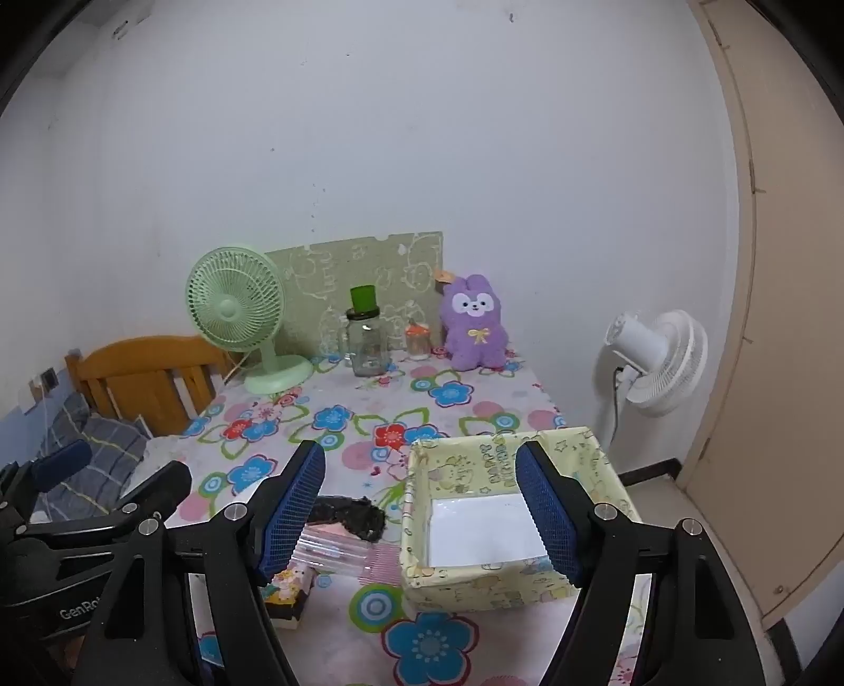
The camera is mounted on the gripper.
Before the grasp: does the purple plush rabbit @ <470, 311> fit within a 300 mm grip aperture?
Yes.

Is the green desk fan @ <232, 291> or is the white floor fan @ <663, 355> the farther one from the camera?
white floor fan

